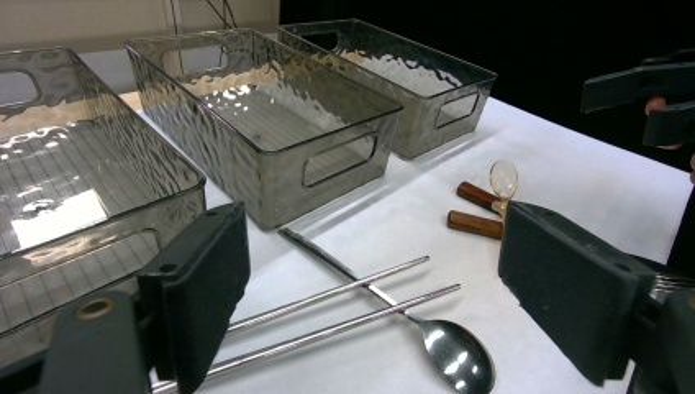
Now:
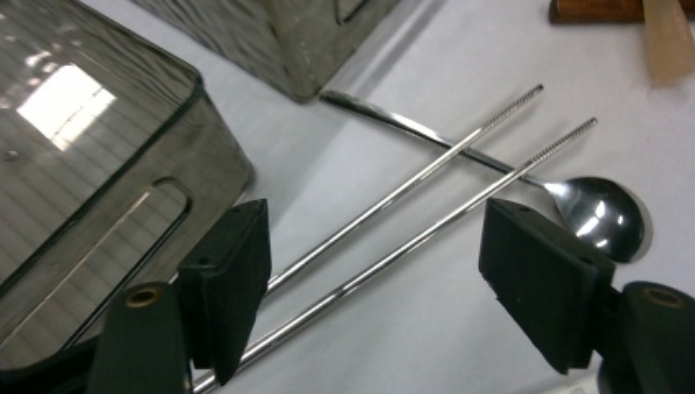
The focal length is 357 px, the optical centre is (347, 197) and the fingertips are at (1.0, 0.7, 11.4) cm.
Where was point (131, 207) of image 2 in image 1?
[115, 242]
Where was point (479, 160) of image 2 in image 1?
[378, 295]
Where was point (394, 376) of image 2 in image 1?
out of view
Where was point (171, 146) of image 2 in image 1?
[165, 213]
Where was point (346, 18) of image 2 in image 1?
[309, 185]
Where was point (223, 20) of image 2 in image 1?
[232, 165]
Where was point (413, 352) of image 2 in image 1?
out of view
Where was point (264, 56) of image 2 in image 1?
[249, 192]
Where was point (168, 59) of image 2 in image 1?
[189, 167]
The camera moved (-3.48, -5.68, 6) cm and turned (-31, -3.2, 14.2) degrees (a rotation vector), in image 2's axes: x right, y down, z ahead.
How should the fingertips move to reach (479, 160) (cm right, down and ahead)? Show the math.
Same point in image 1: (378, 295)
Lens distortion: small
Corrected for the turn = (378, 295) rotated by (31, 3.2, -14.2) degrees = (398, 85)
Parallax in x = 398 - 479 = -81 px
Pixels from centre = 398 - 347 = 51 px
Depth = (focal length * move right - pixels from centre * move ahead) / parallax = (357 * (-3.48) - 51 * 6) / (-81) = (-1242.36 - 306) / (-81) = -1548.36 / (-81) = 19.1 cm
Right of the camera = (x - centre x) * depth / focal length = (479 - 347) * 19.1 / 357 = 7.1 cm
Down from the camera = (y - centre y) * depth / focal length = (160 - 197) * 19.1 / 357 = -2.0 cm
Offset = (right, down, depth) - fingertips = (7.1, -2.0, 19.1) - (1.0, 0.7, 11.4) = (6.1, -2.7, 7.7) cm
Would the fingertips close on that exact spot? no
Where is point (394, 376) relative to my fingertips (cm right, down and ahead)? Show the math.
Same point in image 1: out of view, so can't triangulate
Depth ≈ 15.7 cm
Right of the camera = (x - centre x) * depth / focal length = (394 - 347) * 15.7 / 357 = 2.1 cm
Down from the camera = (y - centre y) * depth / focal length = (376 - 197) * 15.7 / 357 = 7.9 cm
Offset = (right, down, depth) - fingertips = (2.1, 7.9, 15.7) - (1.0, 0.7, 11.4) = (1.1, 7.2, 4.3) cm
Would the fingertips close on that exact spot? no
